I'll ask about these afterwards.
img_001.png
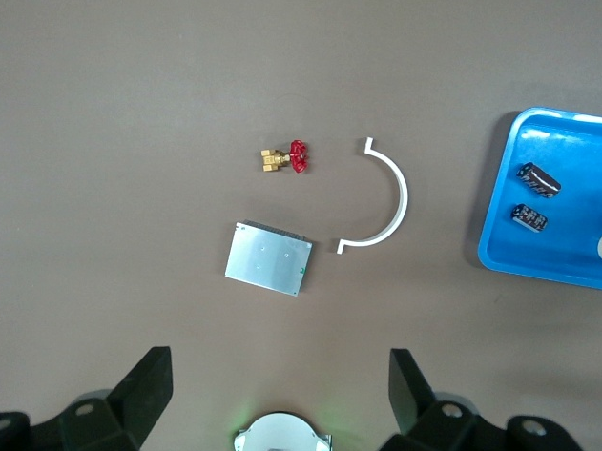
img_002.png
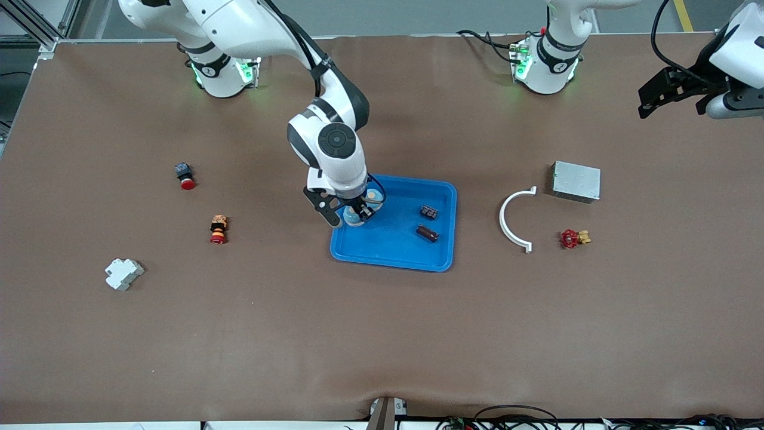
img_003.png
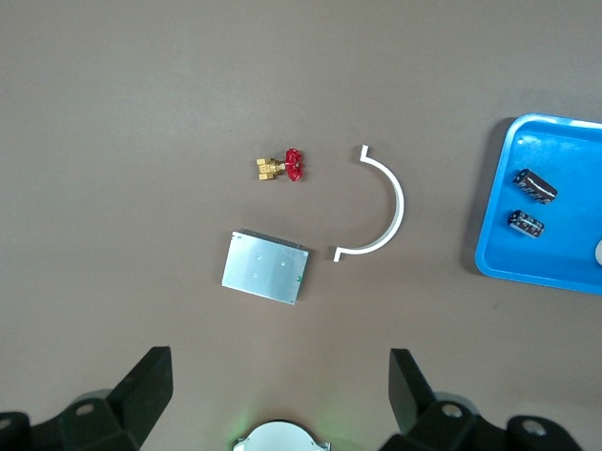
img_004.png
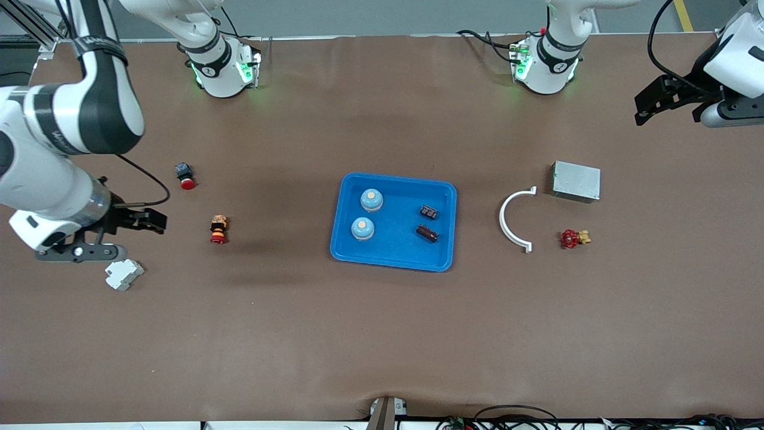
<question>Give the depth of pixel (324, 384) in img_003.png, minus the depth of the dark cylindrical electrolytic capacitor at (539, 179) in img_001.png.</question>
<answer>12.8 cm</answer>
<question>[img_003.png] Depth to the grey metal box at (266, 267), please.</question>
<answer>62.1 cm</answer>
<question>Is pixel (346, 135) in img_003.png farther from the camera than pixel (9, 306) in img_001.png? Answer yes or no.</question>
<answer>no</answer>
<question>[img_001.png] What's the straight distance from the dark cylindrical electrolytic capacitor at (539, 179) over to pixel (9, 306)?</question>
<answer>98.0 cm</answer>
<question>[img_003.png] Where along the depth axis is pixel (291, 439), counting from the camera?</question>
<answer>69.7 cm</answer>
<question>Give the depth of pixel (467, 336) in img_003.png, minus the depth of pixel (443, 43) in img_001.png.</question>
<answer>8.7 cm</answer>
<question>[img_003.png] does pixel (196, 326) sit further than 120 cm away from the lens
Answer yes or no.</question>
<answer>no</answer>
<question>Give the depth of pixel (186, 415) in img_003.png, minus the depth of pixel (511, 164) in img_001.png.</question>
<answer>13.3 cm</answer>
